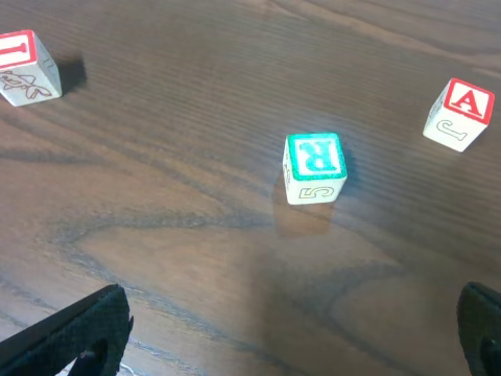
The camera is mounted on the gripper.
The horizontal offset in the image from the tool tip to the block at (18, 67) is 15.8 cm left.
For the arm to point straight at the block at (18, 67), its up/down shift in the gripper's own frame is 5.3 cm up.
